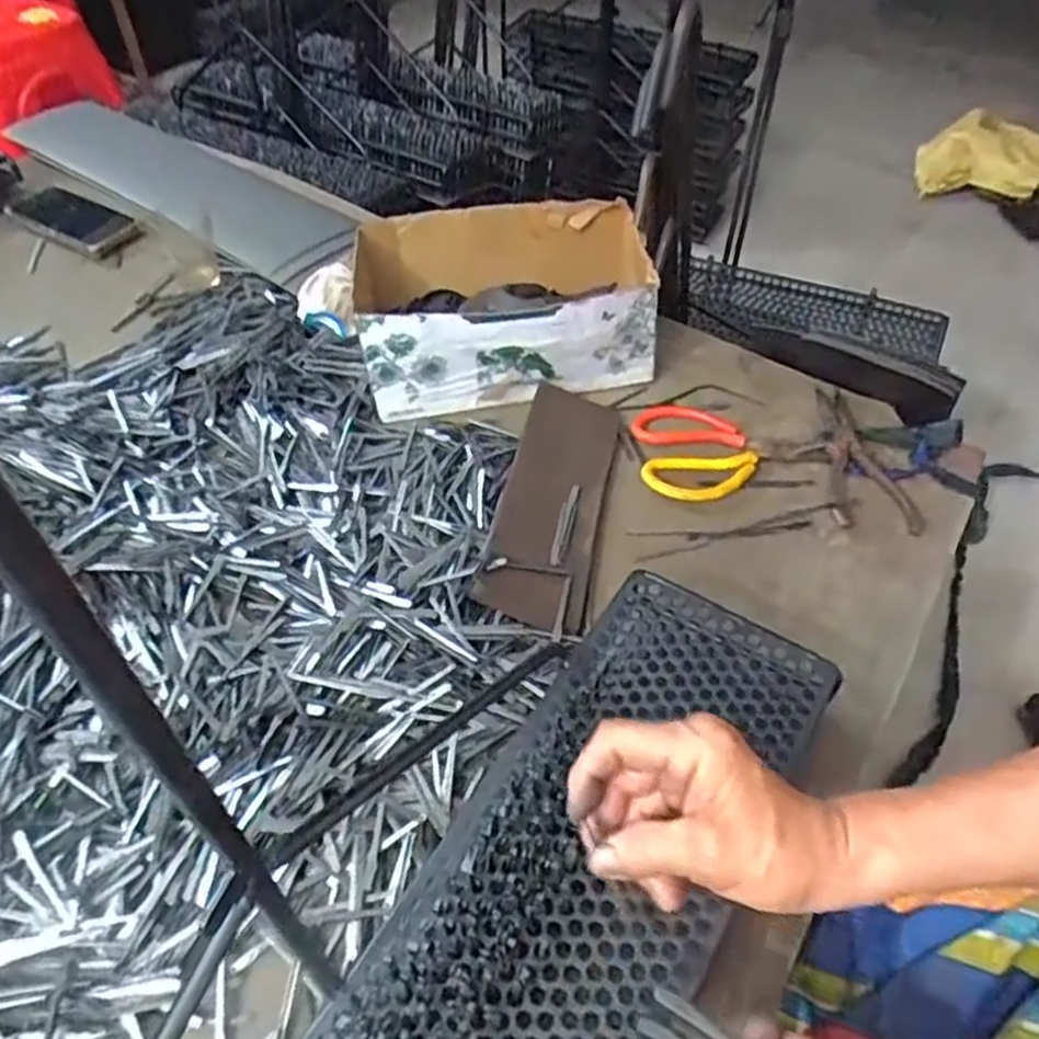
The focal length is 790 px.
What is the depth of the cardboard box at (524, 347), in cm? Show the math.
Edge pixels: (353, 309), (656, 309)
Actual span ≈ 31.0 cm
Apparent span = 656 − 353 = 303 px
Depth = focal length × actual span ÷ apparent span = 790 × 31.0 ÷ 303 = 80.8 cm
